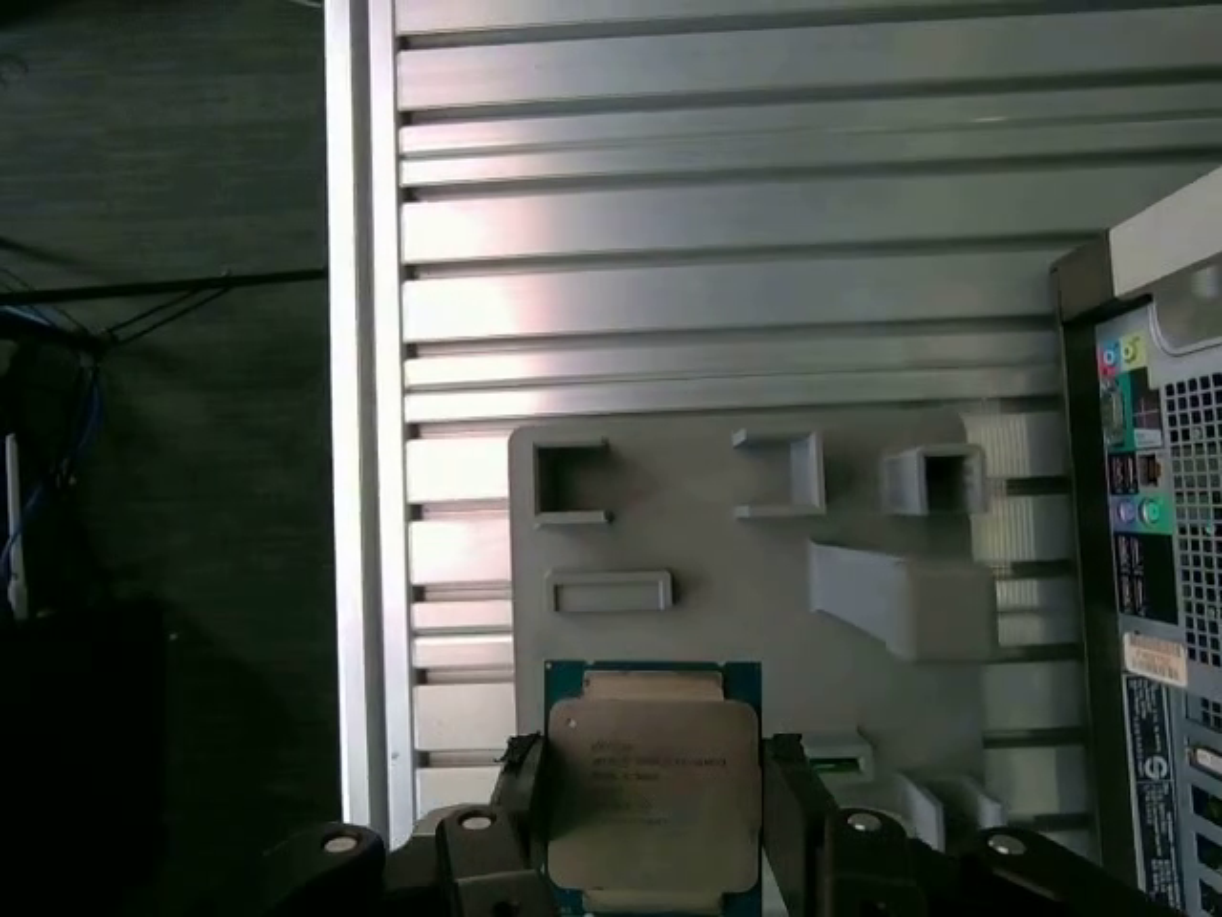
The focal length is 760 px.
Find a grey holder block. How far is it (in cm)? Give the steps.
Location: (930, 610)
Opposite edges: (895, 654), (907, 558)
Span in the image = sqrt((907 - 895)**2 + (654 - 558)**2) = 97 px
Physical span ~ 2.9 cm
Depth = focal length * physical span / span in the image = 760 * 2.9 / 97 = 22.7 cm
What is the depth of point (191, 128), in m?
1.284
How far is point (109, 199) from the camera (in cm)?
128.3
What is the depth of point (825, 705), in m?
0.354
